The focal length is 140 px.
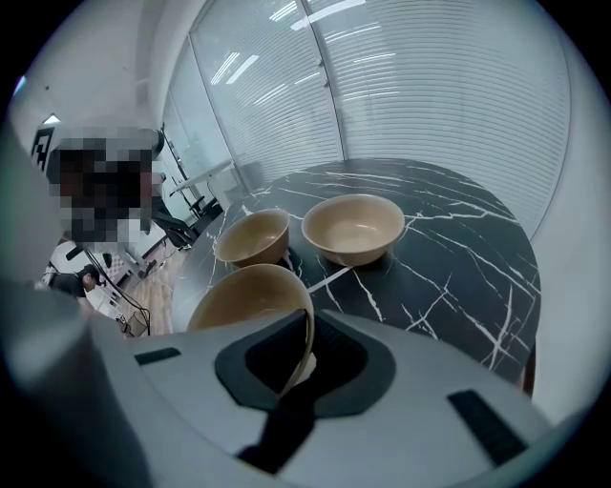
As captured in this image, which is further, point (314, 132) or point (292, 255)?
point (314, 132)

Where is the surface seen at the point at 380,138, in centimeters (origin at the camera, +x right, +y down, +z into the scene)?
(32.3, -45.7, 52.4)

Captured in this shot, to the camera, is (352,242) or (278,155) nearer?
(352,242)

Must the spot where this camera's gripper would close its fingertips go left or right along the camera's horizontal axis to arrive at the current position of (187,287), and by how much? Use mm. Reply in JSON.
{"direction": "left", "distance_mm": 215}

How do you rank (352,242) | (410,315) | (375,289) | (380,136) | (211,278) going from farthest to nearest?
(380,136) → (211,278) → (352,242) → (375,289) → (410,315)

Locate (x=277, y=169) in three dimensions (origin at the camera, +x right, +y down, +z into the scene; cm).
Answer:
(-23.5, -54.3, 101.4)

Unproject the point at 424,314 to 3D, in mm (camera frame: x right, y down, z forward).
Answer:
(108, 68, 103)

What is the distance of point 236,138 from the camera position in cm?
102.0

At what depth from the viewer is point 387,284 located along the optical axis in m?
0.139

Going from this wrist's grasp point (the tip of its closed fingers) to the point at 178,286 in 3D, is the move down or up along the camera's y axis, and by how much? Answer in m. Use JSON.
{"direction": "down", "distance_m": 0.039}

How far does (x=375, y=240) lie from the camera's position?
0.180 m

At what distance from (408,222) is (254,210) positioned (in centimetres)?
37.3

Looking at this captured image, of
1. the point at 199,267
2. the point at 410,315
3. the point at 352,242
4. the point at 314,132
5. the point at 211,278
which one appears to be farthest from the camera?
the point at 314,132

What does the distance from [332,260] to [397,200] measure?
0.657 feet

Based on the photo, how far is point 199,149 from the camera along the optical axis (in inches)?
59.23

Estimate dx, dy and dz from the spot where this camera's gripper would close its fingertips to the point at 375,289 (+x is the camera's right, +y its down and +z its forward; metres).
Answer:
(0.078, -0.002, 0.032)

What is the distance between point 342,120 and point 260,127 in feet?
1.987

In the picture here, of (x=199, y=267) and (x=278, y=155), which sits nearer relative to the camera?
(x=199, y=267)

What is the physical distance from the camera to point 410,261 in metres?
0.149

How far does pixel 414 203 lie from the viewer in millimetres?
233

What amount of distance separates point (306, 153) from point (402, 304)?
89.9 centimetres

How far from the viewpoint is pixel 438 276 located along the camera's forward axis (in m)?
0.123

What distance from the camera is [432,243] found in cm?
15.7

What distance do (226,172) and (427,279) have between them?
75.80 inches

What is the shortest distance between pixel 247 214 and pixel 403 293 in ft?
1.273

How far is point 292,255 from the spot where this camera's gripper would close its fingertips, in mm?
109

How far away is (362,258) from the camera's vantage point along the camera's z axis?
13.7 centimetres
